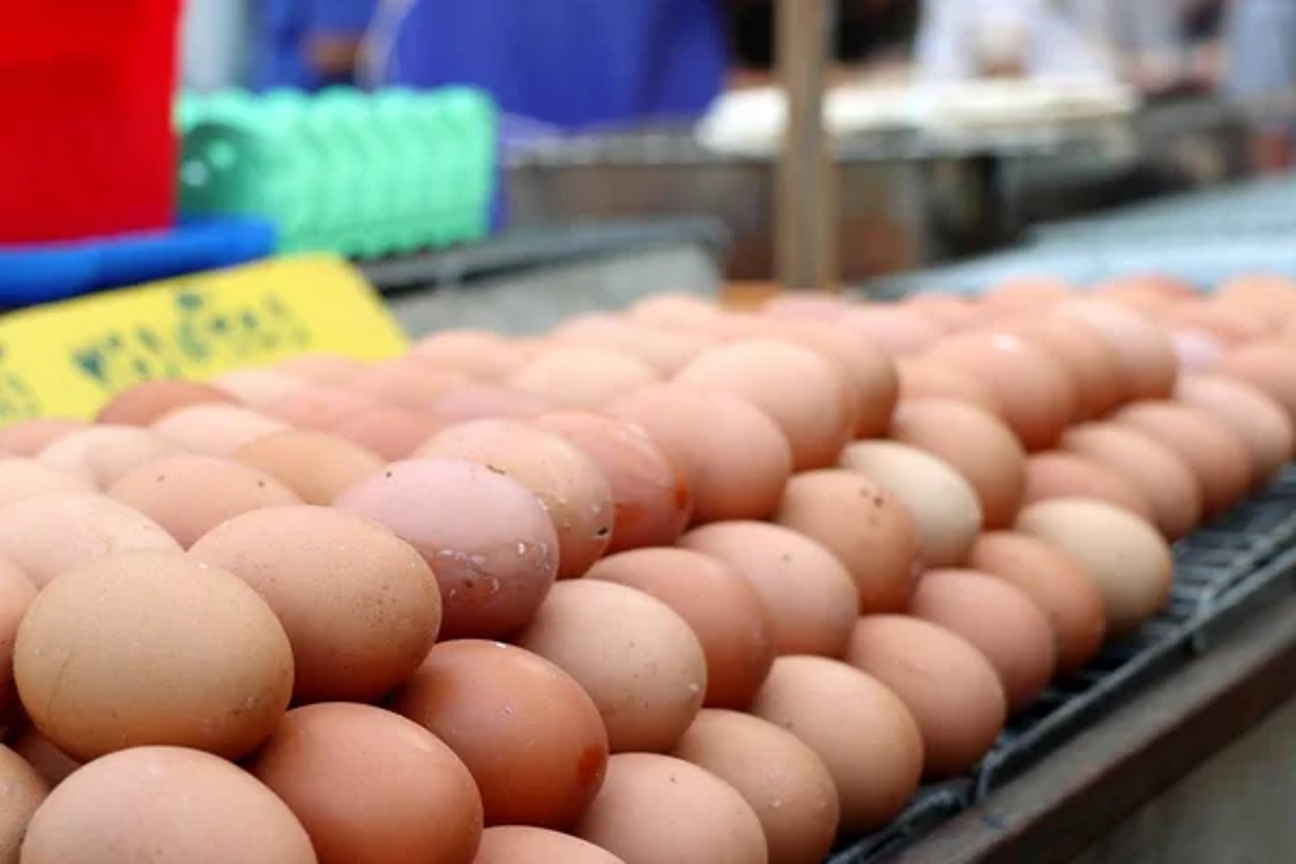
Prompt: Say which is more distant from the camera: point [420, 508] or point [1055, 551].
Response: point [1055, 551]

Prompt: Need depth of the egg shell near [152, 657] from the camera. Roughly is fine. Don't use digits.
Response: twenty-two inches

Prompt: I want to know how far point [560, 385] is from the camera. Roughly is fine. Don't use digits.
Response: thirty-one inches

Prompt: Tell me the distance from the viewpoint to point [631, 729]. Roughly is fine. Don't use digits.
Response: twenty-five inches

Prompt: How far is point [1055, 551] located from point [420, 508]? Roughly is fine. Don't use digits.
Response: nine inches

